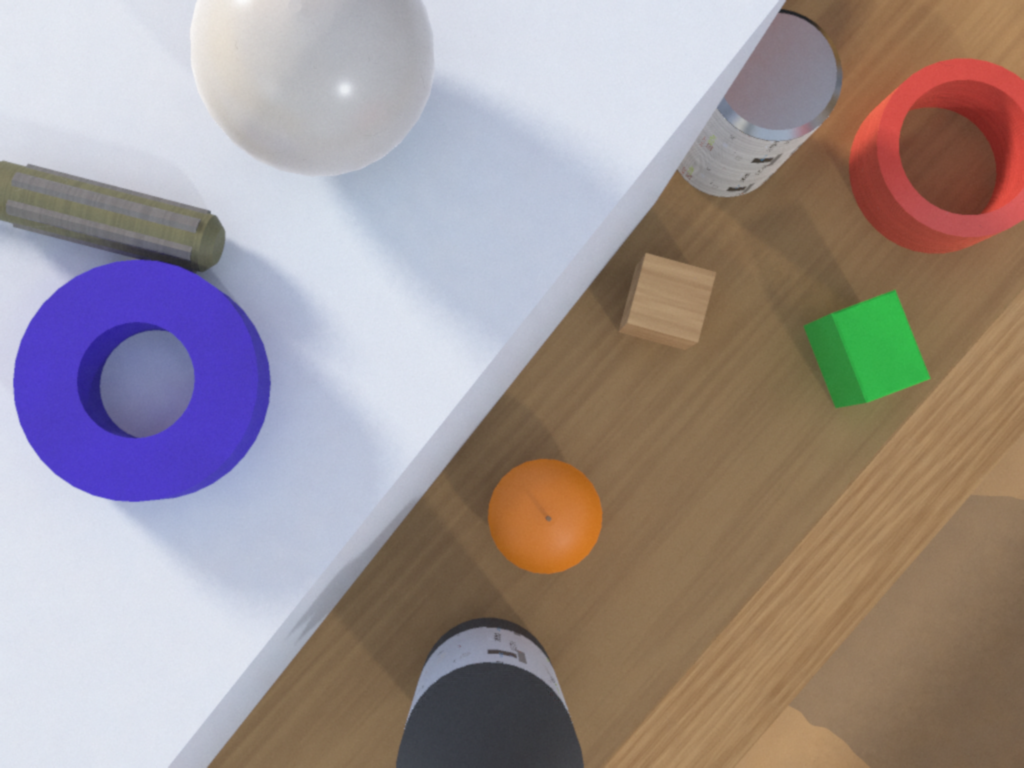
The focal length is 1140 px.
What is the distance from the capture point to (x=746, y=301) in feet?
2.174

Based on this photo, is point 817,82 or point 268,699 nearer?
point 817,82

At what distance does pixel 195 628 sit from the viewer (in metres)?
0.325

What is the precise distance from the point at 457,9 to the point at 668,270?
303 mm

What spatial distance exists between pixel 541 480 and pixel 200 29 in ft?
1.169

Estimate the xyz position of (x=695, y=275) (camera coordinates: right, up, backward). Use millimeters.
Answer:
(101, 59, -622)

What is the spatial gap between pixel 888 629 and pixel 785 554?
2.810 ft

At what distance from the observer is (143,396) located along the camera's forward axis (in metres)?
0.330

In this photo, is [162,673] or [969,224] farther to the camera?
[969,224]

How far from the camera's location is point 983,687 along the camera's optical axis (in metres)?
1.121

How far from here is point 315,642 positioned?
0.642m

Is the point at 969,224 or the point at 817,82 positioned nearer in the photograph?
the point at 817,82

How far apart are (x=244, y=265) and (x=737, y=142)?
31.1cm

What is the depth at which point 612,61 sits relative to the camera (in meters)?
0.341

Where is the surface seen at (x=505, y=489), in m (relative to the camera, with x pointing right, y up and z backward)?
(-0.003, -0.056, -0.606)

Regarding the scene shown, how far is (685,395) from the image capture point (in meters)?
0.658

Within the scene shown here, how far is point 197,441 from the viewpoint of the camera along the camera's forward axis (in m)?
0.311
